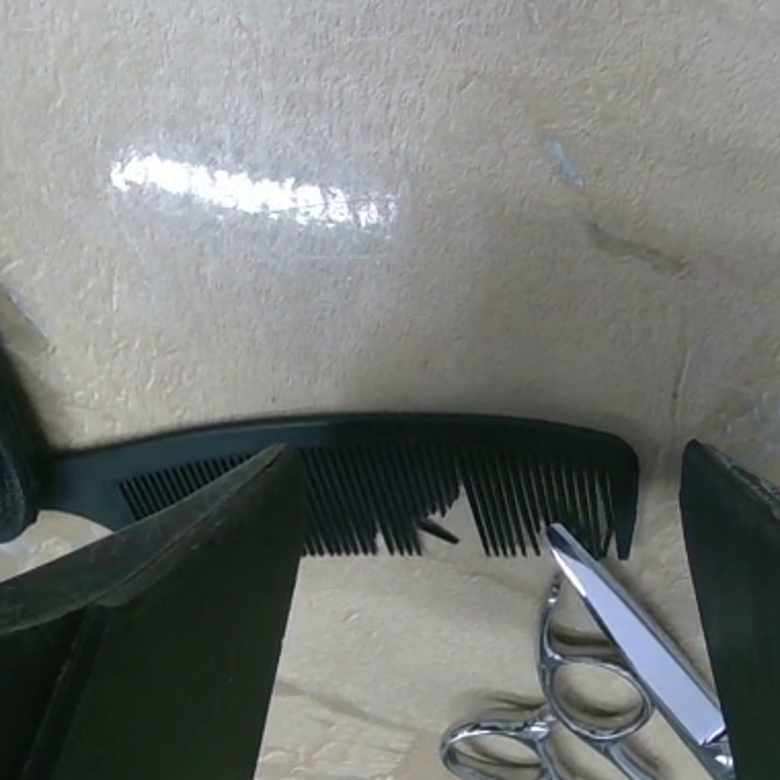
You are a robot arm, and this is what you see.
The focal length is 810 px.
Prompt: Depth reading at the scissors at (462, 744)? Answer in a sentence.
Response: The range from the camera to the scissors at (462, 744) is 0.200m.

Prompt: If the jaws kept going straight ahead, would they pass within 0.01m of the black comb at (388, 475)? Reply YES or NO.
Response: NO.

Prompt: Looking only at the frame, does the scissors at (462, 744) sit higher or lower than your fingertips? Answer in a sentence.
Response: The scissors at (462, 744) is lower in the frame.

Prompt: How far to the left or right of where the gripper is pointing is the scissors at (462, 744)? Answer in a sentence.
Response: Seen from the wrist camera, the scissors at (462, 744) is offset from the fingertips by 0.007m left.

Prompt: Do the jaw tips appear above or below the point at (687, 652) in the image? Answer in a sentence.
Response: The jaw tips appear above the point at (687, 652) in the image.

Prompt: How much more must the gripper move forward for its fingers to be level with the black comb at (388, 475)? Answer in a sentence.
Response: In the pointing direction, the distance still to close between the jaws and the black comb at (388, 475) is 0.006m.

